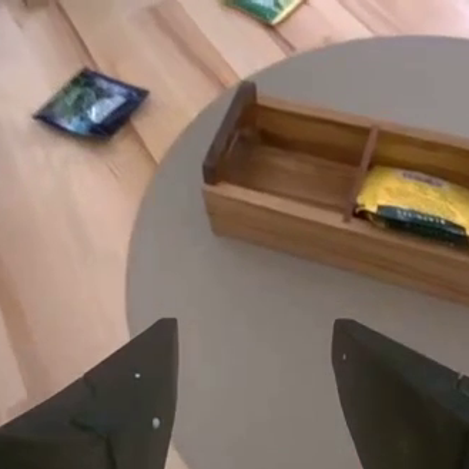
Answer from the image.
Query: Which direction, left or right, aligns the end effector with the yellow packet?
Result: right
Query: Tell me the along-axis distance from the gripper's tips to the yellow packet. Use centimeters. Just the number.
Result: 13.8
